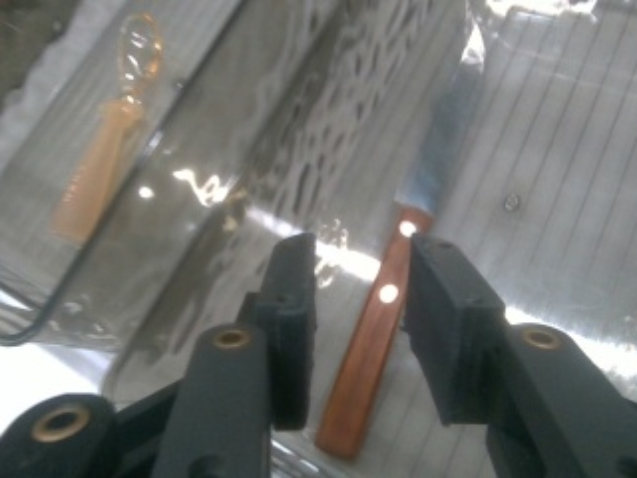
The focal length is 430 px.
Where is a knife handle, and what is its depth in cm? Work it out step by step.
Position in the image: (343, 425)
Edge pixels: (356, 326), (392, 337)
Span in pixels = √((392 − 356)² + (337 − 326)²) = 38 px
Physical span ≈ 1.5 cm
Depth = focal length × physical span ÷ span in pixels = 430 × 1.5 ÷ 38 = 17.0 cm
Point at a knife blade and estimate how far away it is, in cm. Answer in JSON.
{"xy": [419, 194], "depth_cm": 18.5}
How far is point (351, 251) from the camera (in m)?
0.189
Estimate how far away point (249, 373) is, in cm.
6.4
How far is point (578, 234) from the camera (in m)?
0.175
